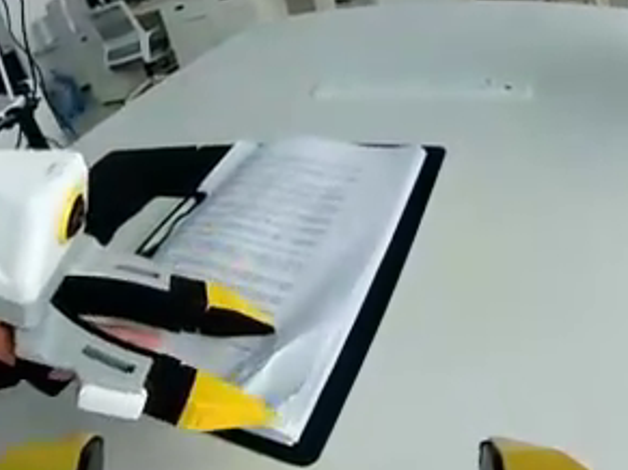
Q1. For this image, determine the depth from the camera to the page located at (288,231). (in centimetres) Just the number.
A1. 35.3

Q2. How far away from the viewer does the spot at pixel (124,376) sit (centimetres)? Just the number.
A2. 17.9

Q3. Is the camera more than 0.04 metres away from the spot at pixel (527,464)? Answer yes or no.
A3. yes

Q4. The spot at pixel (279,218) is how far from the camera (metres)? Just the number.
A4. 0.369

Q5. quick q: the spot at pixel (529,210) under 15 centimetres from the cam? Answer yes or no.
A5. no

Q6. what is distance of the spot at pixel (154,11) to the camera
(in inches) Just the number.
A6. 114.5

